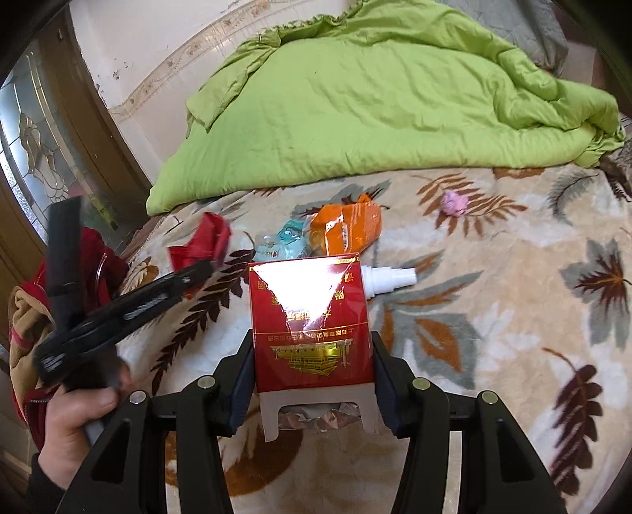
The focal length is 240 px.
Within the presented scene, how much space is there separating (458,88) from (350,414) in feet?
1.786

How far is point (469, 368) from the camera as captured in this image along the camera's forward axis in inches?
5.23

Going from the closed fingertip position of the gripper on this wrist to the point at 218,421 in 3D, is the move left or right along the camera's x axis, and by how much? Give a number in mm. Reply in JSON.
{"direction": "left", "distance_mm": 31}

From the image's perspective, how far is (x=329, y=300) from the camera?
0.107 meters

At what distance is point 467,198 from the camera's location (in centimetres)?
25.0

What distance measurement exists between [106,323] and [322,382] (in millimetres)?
115

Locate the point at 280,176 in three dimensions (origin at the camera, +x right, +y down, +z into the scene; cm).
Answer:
(-5.8, -17.8, 42.0)

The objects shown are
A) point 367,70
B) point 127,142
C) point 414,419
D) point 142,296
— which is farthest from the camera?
point 127,142

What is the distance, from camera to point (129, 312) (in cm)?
10.6

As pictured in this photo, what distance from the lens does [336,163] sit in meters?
0.373

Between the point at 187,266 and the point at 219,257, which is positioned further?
the point at 219,257

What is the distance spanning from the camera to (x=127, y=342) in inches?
10.88

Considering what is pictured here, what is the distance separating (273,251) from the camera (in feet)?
0.848

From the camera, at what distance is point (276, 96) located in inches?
15.78

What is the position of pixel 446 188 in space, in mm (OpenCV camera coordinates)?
(184, -116, 279)

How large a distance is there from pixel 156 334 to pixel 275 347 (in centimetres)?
25.1

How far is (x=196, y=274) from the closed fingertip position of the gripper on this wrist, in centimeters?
11.8

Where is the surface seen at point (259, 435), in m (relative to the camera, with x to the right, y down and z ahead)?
(-0.039, 0.120, 0.147)

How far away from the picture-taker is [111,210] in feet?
2.501

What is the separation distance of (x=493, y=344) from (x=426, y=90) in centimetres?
45.3

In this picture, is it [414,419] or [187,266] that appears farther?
[187,266]

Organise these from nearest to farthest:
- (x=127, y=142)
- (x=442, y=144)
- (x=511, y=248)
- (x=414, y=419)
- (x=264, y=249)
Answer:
1. (x=414, y=419)
2. (x=511, y=248)
3. (x=264, y=249)
4. (x=442, y=144)
5. (x=127, y=142)

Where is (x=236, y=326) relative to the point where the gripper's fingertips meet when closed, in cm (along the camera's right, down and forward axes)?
(-7.9, 1.8, 10.7)

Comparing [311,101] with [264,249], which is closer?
[264,249]

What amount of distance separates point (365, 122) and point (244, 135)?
24.3 centimetres

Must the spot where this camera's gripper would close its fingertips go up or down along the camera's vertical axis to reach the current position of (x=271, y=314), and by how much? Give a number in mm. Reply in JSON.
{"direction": "up", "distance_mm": 18}

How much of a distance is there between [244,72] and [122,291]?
1.825 ft
